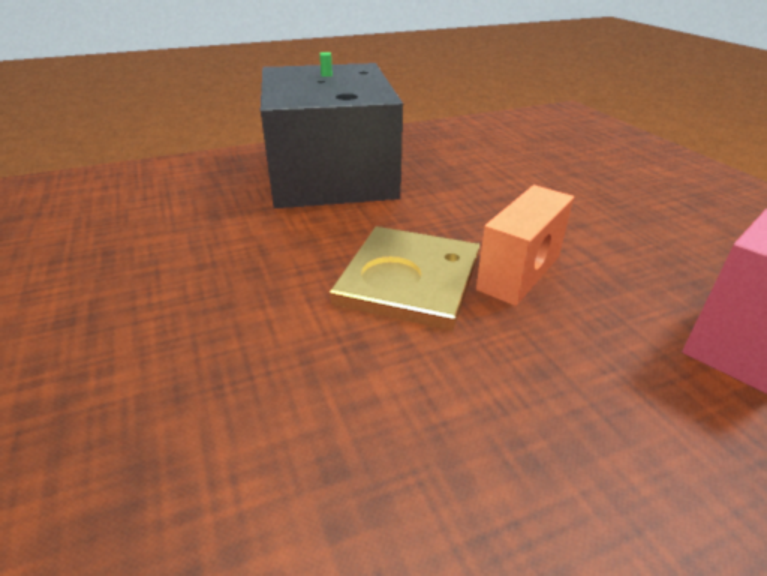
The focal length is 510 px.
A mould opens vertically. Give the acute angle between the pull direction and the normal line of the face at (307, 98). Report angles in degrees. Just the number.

0

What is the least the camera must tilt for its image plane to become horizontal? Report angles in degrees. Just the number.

54

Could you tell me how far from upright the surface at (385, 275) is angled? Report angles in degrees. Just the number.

90

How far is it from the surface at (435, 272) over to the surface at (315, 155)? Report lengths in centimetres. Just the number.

12.4

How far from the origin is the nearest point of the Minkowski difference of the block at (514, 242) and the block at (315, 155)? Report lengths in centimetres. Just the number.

9.7

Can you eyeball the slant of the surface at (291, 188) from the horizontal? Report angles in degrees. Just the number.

90

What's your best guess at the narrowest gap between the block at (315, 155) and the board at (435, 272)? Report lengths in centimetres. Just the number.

5.1

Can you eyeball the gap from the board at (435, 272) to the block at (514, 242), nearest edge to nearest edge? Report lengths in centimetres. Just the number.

0.5

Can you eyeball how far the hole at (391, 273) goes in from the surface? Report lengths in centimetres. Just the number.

0.4

